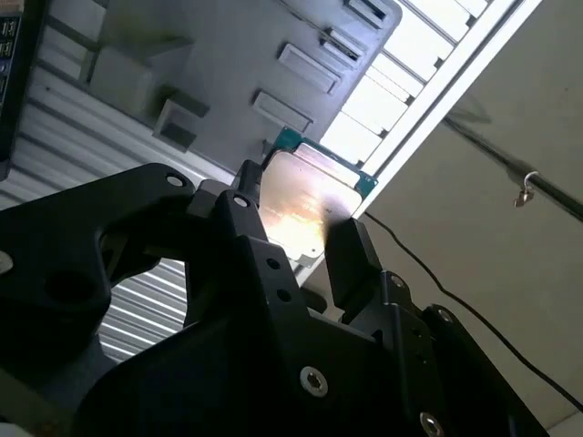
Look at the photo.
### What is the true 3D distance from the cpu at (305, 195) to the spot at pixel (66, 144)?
About 332 mm

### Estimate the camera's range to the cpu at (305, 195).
About 145 mm

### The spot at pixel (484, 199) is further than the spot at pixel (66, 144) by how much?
About 951 mm

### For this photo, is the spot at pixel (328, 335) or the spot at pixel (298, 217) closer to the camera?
The spot at pixel (328, 335)

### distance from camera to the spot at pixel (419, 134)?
About 364 mm

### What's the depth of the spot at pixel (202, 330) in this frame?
About 71 mm

